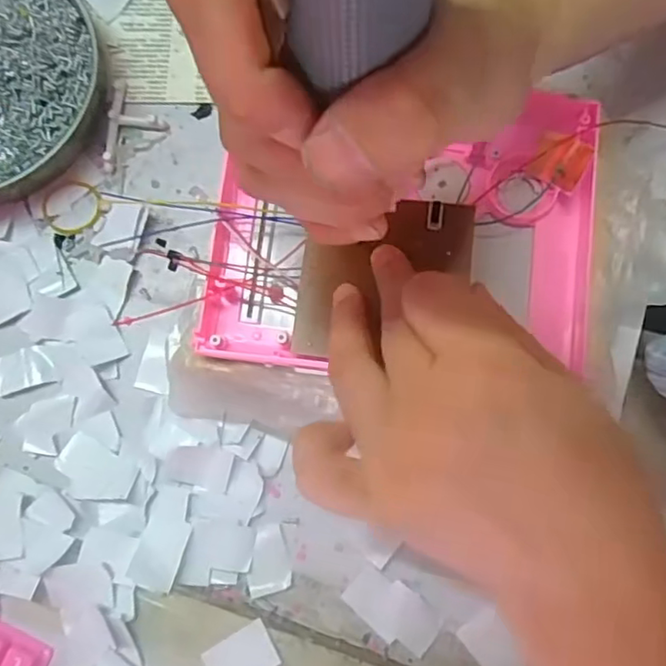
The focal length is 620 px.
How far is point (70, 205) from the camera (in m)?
0.314
